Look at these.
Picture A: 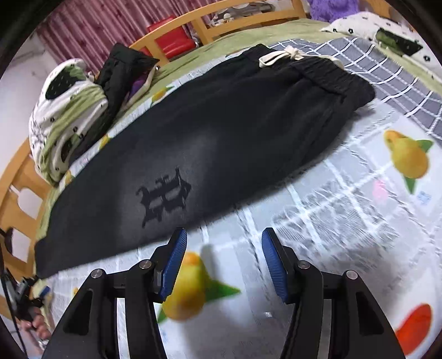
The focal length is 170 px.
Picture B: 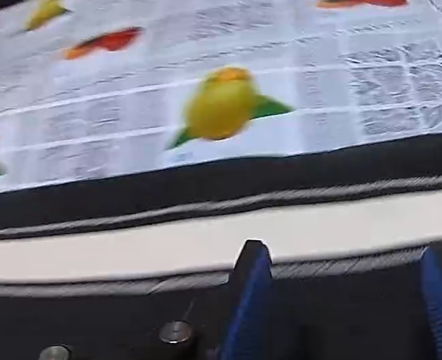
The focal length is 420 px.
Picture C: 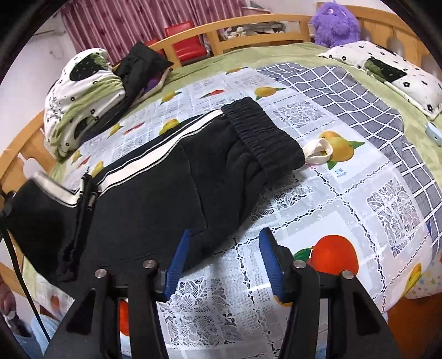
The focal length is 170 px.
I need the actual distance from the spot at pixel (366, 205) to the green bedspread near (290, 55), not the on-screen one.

About 85.0 cm.

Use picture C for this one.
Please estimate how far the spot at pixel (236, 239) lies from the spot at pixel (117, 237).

About 16.7 cm.

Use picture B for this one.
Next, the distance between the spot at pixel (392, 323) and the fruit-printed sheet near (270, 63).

About 21.2 cm.

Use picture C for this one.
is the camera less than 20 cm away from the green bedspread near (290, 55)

No.

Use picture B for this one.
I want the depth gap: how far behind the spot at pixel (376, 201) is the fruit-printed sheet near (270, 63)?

About 10.9 cm.

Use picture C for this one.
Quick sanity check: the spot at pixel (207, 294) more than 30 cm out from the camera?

No.

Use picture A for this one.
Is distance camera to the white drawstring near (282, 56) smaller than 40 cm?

Yes.

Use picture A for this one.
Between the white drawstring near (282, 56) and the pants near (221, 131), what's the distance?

About 17.9 cm.

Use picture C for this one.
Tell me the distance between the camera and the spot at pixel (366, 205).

About 13.8 cm.

